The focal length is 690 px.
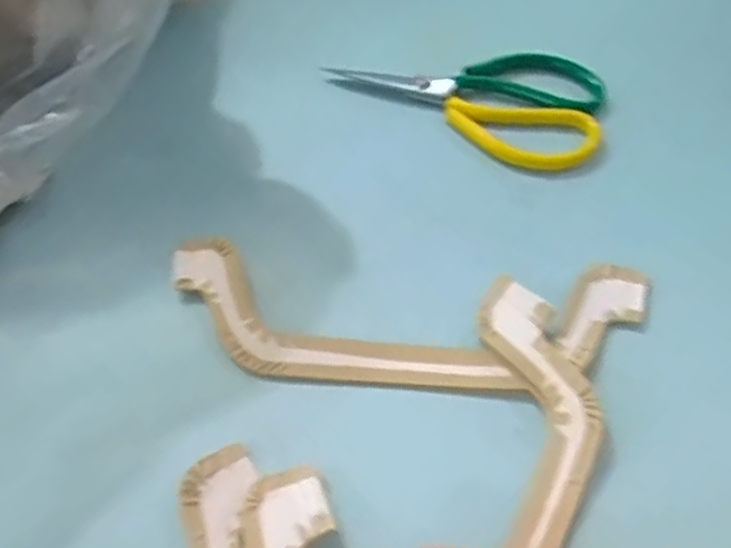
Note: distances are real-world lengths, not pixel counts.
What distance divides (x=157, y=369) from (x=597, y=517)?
0.530m

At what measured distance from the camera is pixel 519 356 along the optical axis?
0.362 metres

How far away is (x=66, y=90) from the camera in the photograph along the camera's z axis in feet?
1.304

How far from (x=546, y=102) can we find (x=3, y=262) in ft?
1.209

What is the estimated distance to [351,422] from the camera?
0.357 m

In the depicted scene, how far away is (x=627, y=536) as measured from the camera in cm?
69.9

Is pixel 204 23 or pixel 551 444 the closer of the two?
pixel 551 444

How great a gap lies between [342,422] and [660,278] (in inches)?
17.25

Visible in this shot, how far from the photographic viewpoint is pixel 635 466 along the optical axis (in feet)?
2.268

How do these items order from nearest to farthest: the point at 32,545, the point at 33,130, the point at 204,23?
the point at 32,545, the point at 33,130, the point at 204,23

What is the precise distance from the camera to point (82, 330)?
385mm

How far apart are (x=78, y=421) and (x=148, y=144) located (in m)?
0.192

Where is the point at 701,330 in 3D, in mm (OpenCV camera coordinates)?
(315, 53, 642)

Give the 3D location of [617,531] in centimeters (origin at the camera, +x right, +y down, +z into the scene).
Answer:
(25.9, 26.5, 70.5)

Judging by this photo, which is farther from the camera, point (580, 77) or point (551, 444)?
point (580, 77)

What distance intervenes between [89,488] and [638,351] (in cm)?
52.4

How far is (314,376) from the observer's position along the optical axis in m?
0.365

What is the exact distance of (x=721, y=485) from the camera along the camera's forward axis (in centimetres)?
65.0

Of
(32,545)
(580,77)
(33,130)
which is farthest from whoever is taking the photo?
(580,77)

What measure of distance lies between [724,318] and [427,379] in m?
0.399

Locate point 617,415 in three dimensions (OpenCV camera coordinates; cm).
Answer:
(25.3, 14.2, 68.9)

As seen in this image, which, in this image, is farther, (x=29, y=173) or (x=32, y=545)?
(x=29, y=173)

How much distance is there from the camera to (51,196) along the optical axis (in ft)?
1.392
